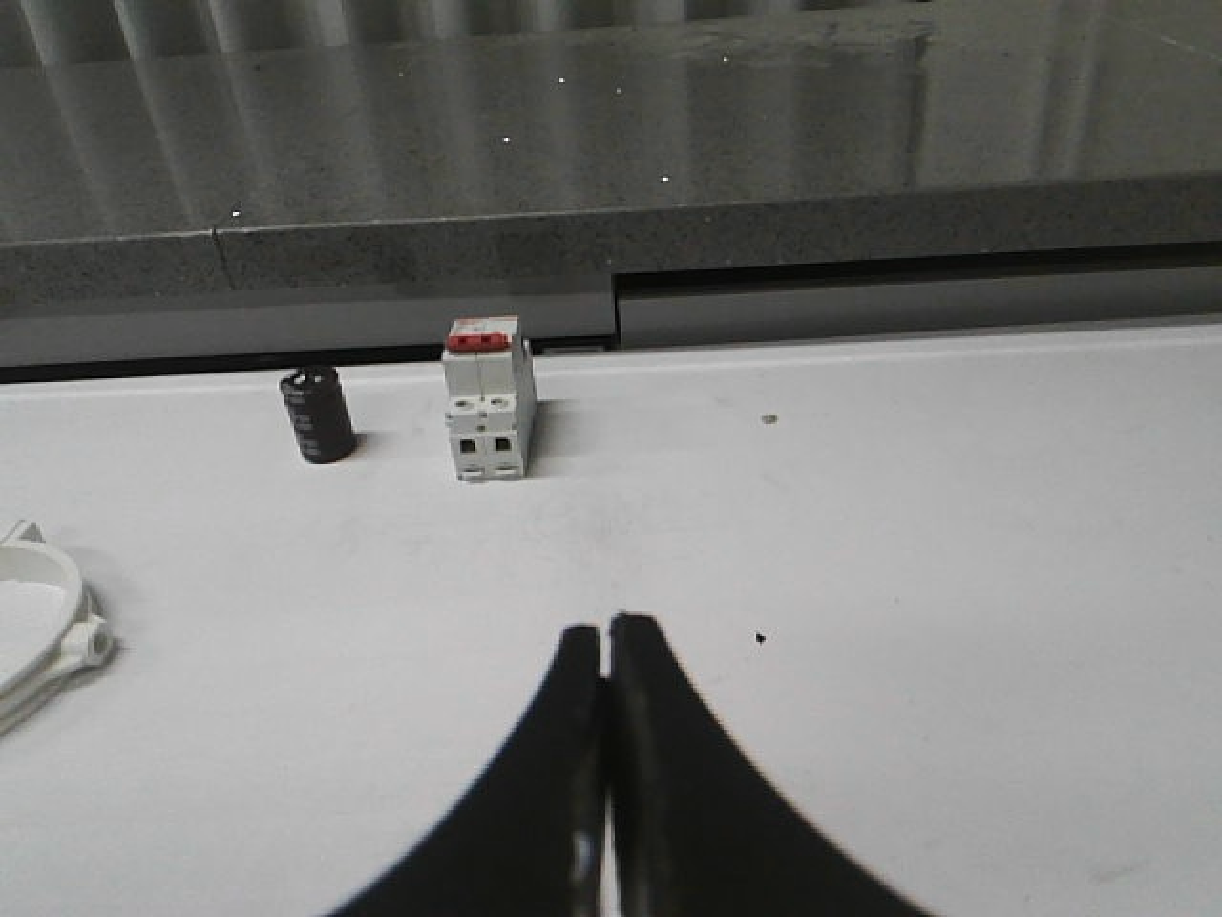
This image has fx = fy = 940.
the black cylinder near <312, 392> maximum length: 0.05 m
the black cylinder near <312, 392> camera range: 0.48 m
